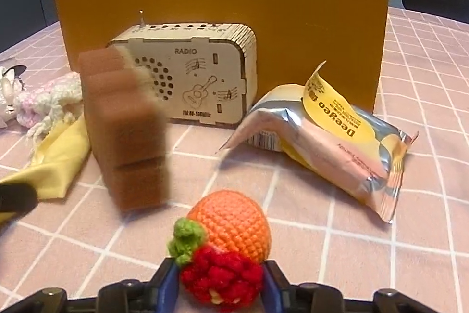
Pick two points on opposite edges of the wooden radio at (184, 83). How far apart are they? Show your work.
Real size ≈ 7.7 cm
Opposite edges: (184, 22), (184, 120)
Apparent size = 120 - 22 = 98 px
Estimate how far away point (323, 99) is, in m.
0.220
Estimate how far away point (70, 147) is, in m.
0.251
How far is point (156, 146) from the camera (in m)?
0.184
